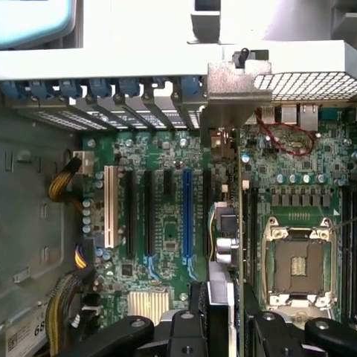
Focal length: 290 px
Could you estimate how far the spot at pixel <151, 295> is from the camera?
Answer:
0.314 m
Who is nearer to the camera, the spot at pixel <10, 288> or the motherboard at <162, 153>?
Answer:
the spot at pixel <10, 288>
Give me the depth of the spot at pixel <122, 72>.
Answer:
0.165 m
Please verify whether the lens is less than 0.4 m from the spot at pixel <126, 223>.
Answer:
yes
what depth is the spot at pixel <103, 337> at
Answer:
0.085 m
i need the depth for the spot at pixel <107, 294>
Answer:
0.323 m
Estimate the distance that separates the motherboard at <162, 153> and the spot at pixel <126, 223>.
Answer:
0.085 m
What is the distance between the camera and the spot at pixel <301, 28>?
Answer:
0.311 m
